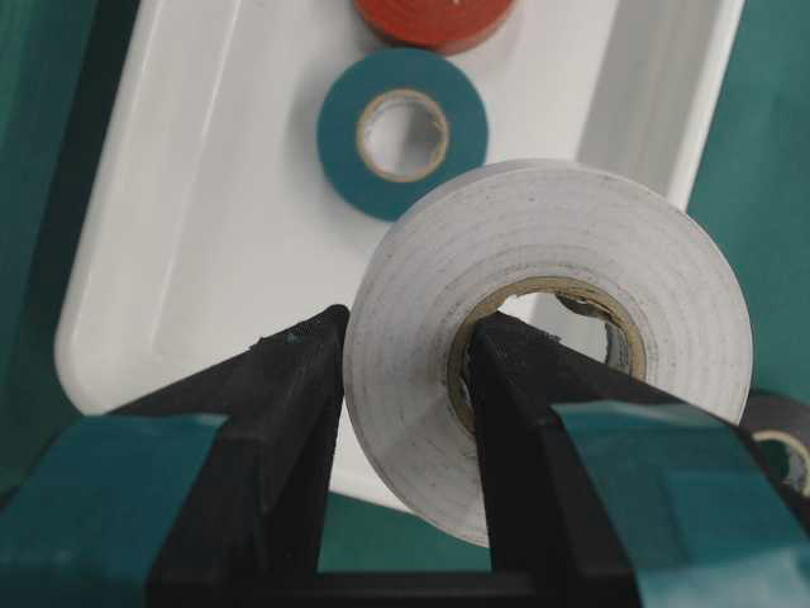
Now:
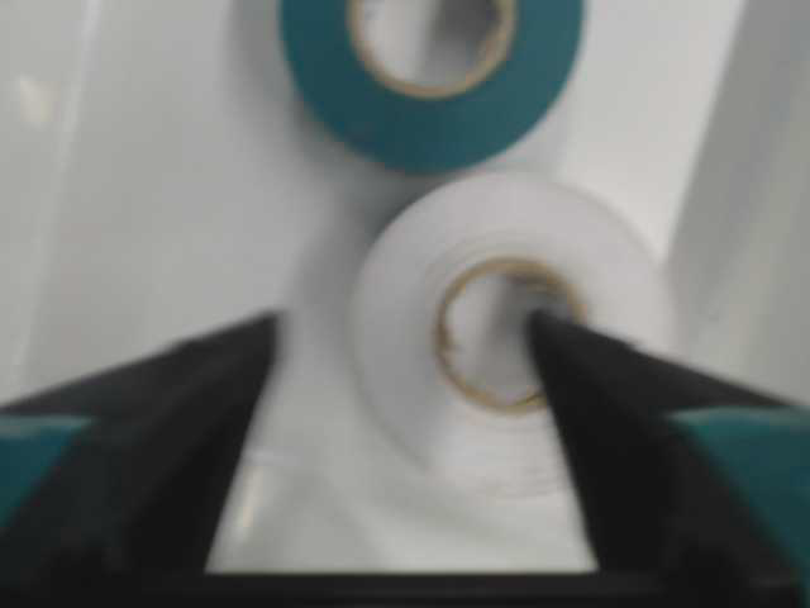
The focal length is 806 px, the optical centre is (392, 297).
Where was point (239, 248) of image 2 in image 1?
[290, 270]
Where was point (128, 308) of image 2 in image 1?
[222, 307]
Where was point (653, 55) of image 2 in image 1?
[533, 157]
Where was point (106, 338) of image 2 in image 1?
[208, 325]
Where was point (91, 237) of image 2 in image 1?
[201, 264]
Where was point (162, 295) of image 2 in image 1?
[243, 299]
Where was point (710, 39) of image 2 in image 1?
[565, 148]
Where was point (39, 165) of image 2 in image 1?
[172, 221]
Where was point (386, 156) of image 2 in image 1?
[378, 215]
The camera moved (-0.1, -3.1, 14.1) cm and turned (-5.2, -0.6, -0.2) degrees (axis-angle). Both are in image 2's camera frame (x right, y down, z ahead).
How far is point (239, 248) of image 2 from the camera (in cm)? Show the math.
Same point in image 1: (290, 270)
Lens distortion: small
With the camera's turn undone = (290, 270) rotated by (5.2, 0.6, 0.2) degrees = (298, 196)
Parallax in x = 298 - 239 = 59 px
Pixels from centre = 298 - 392 = -94 px
Depth = (focal length * move right - pixels from centre * move ahead) / parallax = (806 * (-0.1) - (-94) * 14.1) / 59 = (-80.6 - (-1325.4)) / 59 = 1244.8 / 59 = 21.1 cm
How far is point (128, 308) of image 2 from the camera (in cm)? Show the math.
Same point in image 1: (222, 307)
Lens distortion: small
With the camera's turn undone = (222, 307) rotated by (5.2, 0.6, 0.2) degrees = (230, 233)
Parallax in x = 230 - 128 = 102 px
Pixels from centre = 230 - 392 = -162 px
Depth = (focal length * move right - pixels from centre * move ahead) / parallax = (806 * (-0.1) - (-162) * 14.1) / 102 = (-80.6 - (-2284.2)) / 102 = 2203.6 / 102 = 21.6 cm
